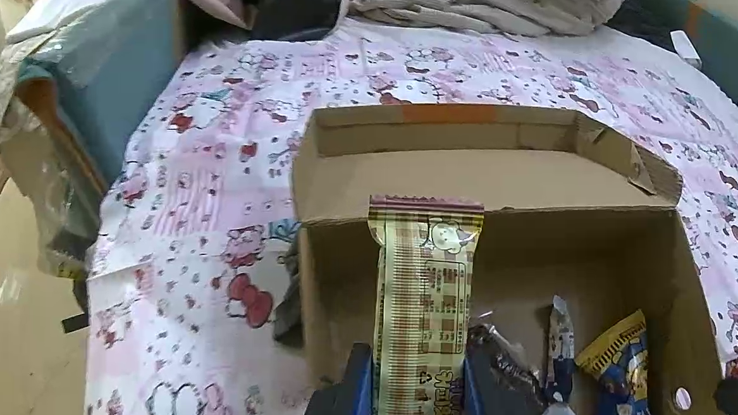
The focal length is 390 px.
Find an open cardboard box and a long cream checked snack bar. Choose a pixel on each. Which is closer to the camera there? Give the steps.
Open cardboard box: pixel (530, 259), depth ~ 31.9 cm
Long cream checked snack bar: pixel (424, 321), depth ~ 11.3 cm
Compare the depths: 11.3 < 31.9
Closer to the camera: long cream checked snack bar
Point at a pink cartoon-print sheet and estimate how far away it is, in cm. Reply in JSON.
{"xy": [211, 258], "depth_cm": 35.7}
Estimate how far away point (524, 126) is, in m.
0.395
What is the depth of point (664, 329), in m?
0.281
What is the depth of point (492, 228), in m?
0.255
